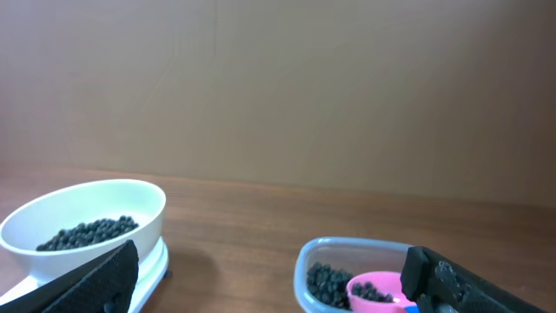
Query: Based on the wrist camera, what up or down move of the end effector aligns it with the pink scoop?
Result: 191 mm down
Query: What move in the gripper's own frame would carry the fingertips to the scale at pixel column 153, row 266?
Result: 153 mm to the left, 199 mm down, 187 mm forward
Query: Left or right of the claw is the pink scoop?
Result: right
